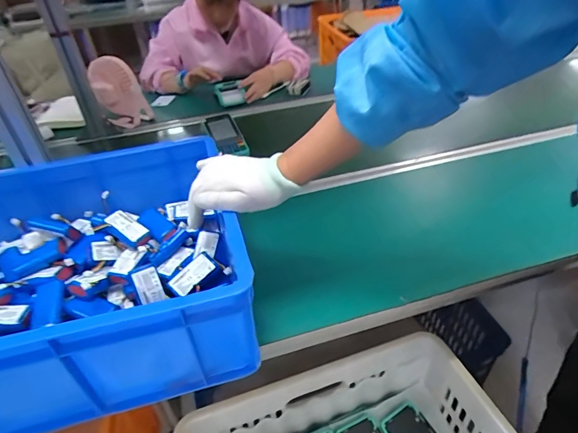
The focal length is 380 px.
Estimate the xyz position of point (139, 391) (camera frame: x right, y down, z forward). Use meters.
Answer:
(-0.161, 0.188, 0.412)

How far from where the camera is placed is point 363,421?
0.664 m

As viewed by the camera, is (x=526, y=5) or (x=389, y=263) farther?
(x=389, y=263)

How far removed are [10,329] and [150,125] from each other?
0.717 metres

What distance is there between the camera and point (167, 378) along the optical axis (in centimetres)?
41.6

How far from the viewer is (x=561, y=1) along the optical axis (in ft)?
0.878

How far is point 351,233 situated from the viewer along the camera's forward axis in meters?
0.656

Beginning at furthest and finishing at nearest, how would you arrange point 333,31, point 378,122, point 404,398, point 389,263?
point 333,31, point 404,398, point 389,263, point 378,122

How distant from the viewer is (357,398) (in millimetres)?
700

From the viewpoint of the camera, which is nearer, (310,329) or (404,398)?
(310,329)

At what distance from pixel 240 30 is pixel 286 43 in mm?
170

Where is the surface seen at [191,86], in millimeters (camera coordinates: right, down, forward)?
(-313, -417, 1226)

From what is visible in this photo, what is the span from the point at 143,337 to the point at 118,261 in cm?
20.8

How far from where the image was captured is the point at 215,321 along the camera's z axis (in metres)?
0.365

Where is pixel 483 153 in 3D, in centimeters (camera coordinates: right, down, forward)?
(41.9, -13.5, 82.4)

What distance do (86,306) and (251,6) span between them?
3.711ft

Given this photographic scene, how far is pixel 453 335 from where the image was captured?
794 millimetres

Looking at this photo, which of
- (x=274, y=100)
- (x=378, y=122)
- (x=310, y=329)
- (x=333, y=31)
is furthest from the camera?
(x=333, y=31)

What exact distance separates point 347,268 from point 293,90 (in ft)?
2.657

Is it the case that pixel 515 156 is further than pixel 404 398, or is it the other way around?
pixel 515 156

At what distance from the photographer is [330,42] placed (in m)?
1.839

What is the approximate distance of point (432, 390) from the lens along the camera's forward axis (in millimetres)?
721

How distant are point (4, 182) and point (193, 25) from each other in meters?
0.929
